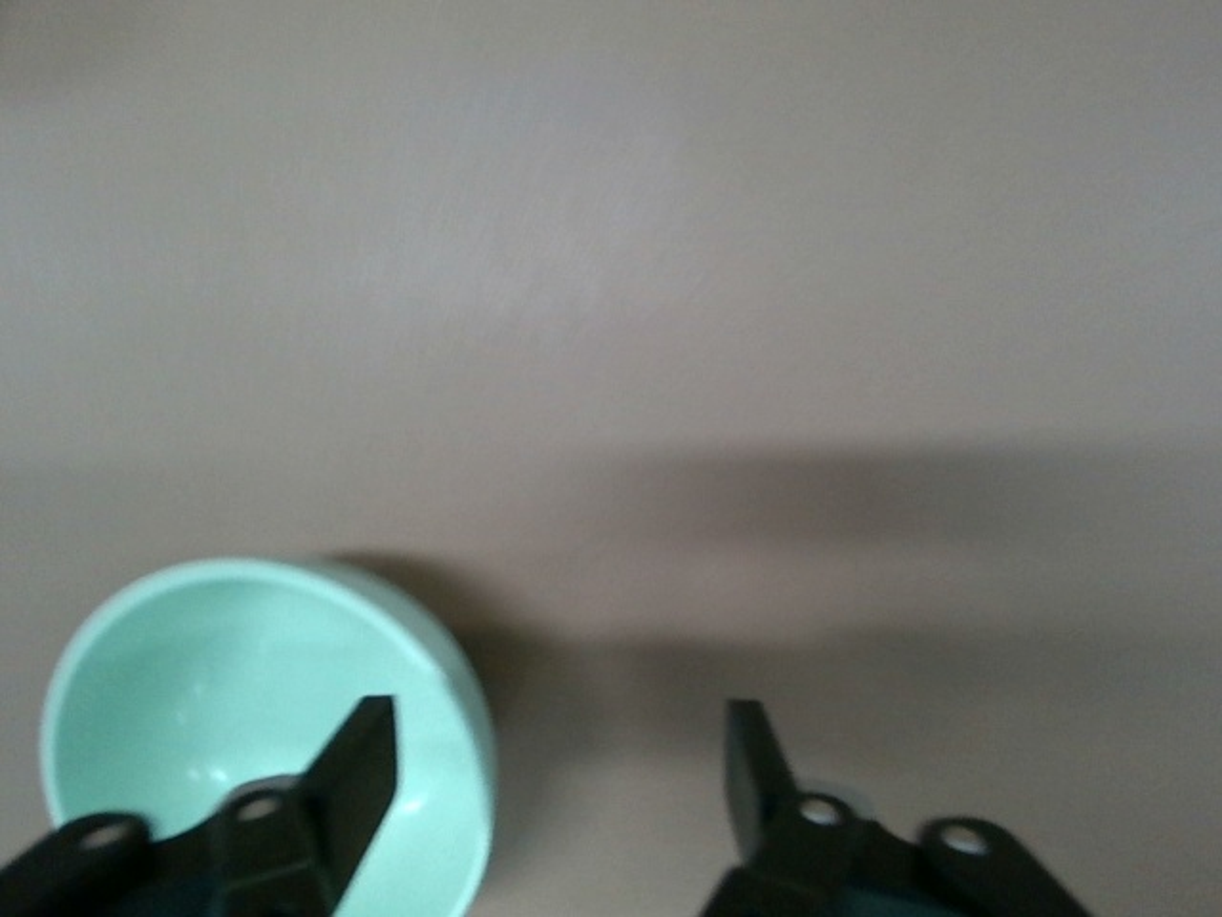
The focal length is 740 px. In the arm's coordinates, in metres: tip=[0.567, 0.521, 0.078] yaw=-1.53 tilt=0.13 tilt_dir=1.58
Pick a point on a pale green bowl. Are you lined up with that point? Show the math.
Pale green bowl: at (210, 679)
Going straight down, the gripper lands at: (612, 614)
Error right in the picture ≈ -0.137 m
Error up in the picture ≈ -0.022 m
Picture right, in the arm's axes = (cos(yaw), sin(yaw)) = (cos(-1.53), sin(-1.53)) = (0.041, -0.999)
Picture up, in the arm's axes = (-sin(yaw), cos(yaw)) = (0.999, 0.041)
Move = error right · picture right + error up · picture up = -0.137 · (0.041, -0.999) + (-0.022) · (0.999, 0.041) = (-0.028, 0.136) m
Goal = tip + move = (0.567, 0.521) + (-0.028, 0.136) = (0.539, 0.657) m
Distance to move = √((-0.028)² + 0.136²) = 0.139 m
Lined up (within 0.02 m)? 0.139 ≥ 0.02, so no
